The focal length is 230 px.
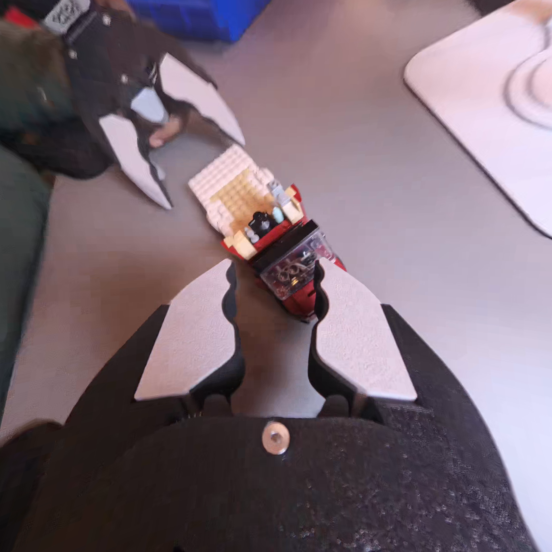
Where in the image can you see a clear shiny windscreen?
(294, 274)

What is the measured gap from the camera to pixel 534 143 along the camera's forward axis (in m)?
0.174

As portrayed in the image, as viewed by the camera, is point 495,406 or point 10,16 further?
point 10,16

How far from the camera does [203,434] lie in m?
0.050

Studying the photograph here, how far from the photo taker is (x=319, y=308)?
10.4 cm

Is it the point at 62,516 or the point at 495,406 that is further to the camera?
the point at 495,406

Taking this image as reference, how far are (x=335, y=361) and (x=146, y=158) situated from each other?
0.256 m

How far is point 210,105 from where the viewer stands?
0.214 meters

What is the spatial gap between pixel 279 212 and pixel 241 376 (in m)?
0.116

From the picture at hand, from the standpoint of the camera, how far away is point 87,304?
25.8cm

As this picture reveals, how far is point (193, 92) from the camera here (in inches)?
8.27

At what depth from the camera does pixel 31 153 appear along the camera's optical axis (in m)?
0.355

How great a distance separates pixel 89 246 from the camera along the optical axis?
28.5cm

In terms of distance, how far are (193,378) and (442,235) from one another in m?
0.196

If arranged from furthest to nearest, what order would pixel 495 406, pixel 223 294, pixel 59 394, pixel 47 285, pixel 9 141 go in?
pixel 9 141 → pixel 47 285 → pixel 59 394 → pixel 495 406 → pixel 223 294

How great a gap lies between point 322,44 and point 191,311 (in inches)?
14.00

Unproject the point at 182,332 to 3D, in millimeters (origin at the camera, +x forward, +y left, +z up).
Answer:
(80, 32, -19)

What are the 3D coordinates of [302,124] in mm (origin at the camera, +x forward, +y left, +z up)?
(248, -28, 162)
